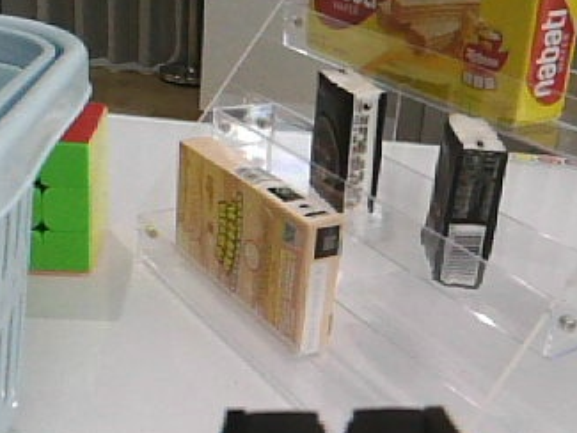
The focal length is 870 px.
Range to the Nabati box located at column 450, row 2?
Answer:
About 0.483 metres.
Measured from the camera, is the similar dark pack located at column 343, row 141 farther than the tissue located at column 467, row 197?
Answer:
Yes.
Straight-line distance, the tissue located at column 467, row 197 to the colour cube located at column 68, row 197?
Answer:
About 0.265 metres.
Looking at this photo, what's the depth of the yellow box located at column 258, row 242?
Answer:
About 0.516 metres.
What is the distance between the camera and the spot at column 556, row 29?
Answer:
About 0.447 metres.
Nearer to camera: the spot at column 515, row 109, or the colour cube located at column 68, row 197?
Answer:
The spot at column 515, row 109.
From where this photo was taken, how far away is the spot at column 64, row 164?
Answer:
About 0.548 metres.
